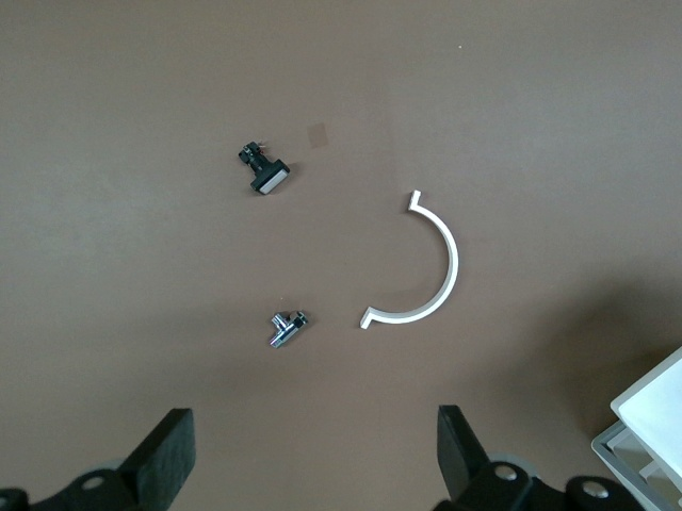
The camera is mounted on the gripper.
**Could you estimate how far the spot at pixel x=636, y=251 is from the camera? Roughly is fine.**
55 cm.

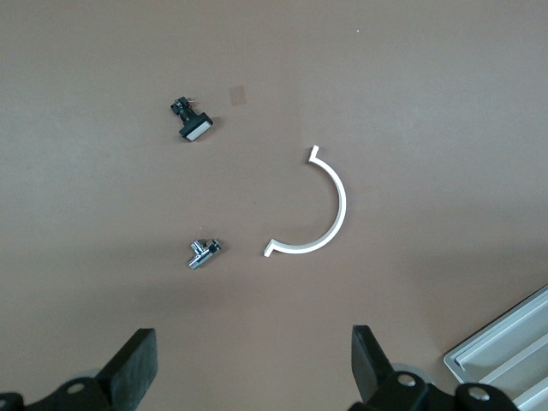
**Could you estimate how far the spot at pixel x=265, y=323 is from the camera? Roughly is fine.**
57 cm.

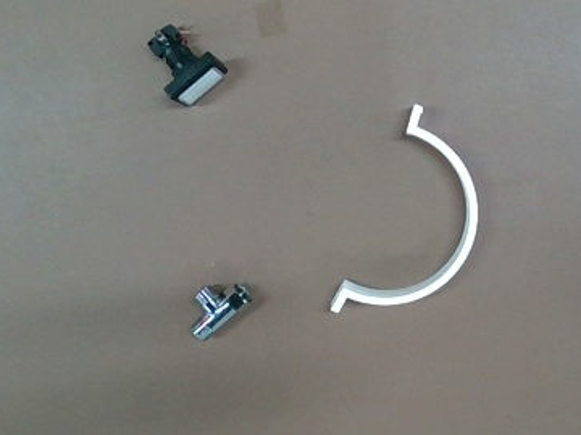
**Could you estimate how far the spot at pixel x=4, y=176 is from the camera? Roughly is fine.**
60 cm.

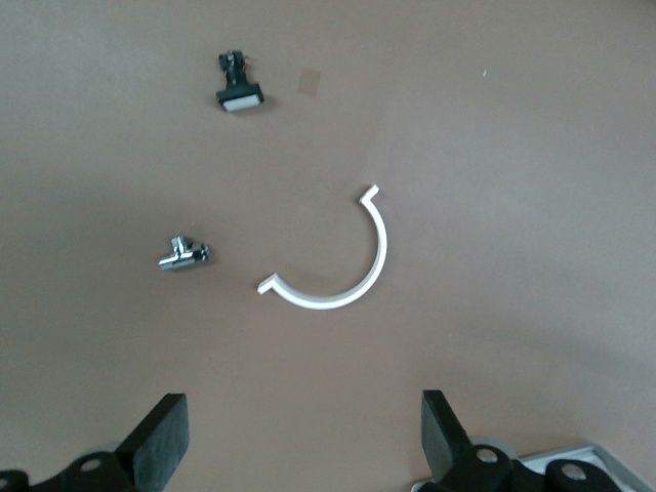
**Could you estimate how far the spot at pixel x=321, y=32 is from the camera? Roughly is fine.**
47 cm.

